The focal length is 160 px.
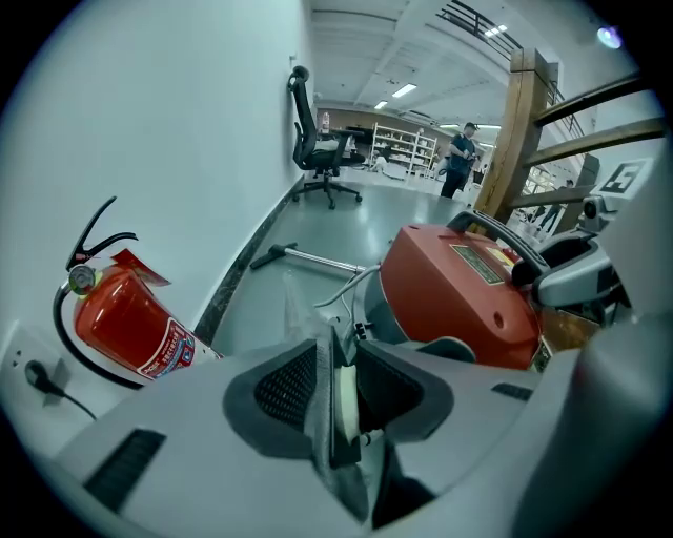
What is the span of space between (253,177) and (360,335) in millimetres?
874

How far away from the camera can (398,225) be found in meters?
1.242

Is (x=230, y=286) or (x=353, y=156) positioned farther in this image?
(x=353, y=156)

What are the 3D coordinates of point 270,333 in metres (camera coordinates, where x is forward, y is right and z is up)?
(0.479, -0.218, -0.226)

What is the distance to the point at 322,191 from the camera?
5.701ft

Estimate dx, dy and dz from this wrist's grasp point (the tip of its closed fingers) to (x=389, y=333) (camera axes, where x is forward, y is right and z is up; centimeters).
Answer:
(4.1, 4.6, -1.7)

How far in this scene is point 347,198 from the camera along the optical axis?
163.7 cm

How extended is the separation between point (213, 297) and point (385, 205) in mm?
1659

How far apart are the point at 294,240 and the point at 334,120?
18.488 ft

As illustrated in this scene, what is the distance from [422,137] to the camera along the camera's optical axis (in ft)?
12.933

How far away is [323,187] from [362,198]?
42.1 centimetres

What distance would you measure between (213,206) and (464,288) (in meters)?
0.648

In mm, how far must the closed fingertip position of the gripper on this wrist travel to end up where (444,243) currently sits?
133

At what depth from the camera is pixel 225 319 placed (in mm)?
487

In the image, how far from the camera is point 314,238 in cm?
98.0

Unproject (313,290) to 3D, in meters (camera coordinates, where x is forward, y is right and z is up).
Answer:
(0.633, -0.093, -0.101)

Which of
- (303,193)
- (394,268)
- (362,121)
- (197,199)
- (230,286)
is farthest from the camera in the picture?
(362,121)

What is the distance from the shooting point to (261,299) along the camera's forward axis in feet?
1.882

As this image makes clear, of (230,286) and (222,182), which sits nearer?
(222,182)

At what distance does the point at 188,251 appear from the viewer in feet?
1.144

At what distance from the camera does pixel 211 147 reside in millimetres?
358

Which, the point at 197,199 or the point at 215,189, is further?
the point at 215,189

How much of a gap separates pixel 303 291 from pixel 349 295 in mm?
186

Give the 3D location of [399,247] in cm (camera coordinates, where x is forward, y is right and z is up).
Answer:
(15.8, 6.5, 1.9)

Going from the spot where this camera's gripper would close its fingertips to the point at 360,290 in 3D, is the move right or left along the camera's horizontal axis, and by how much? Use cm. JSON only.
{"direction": "right", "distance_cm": 2.8}

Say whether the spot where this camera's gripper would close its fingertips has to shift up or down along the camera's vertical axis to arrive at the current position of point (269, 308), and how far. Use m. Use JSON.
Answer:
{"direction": "down", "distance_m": 0.106}

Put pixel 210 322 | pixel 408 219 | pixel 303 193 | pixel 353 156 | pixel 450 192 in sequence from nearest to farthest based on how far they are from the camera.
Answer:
pixel 210 322, pixel 353 156, pixel 408 219, pixel 303 193, pixel 450 192
